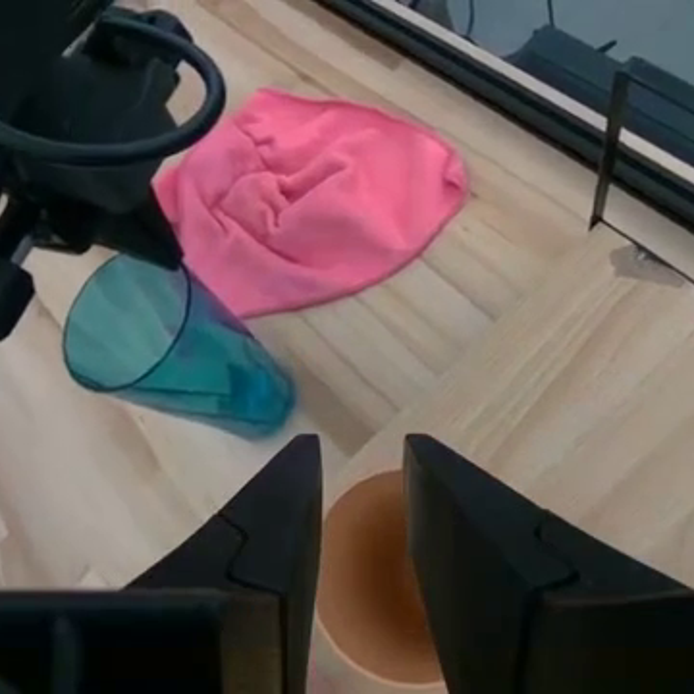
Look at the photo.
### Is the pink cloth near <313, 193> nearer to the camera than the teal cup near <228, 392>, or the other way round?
teal cup

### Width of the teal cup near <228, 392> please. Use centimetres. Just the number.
7.5

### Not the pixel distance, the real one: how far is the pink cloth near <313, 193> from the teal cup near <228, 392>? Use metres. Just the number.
0.188

